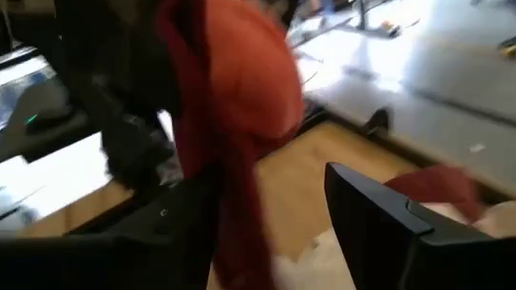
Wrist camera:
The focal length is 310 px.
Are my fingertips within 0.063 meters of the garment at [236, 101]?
Yes.

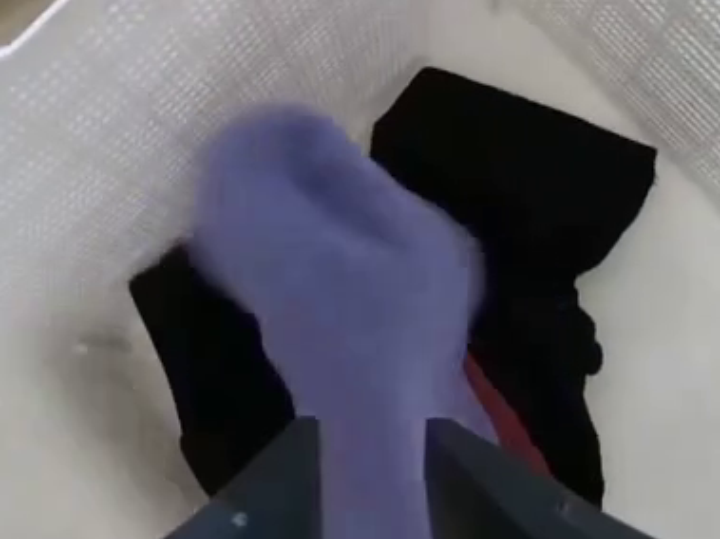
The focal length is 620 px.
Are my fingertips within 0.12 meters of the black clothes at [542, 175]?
No.

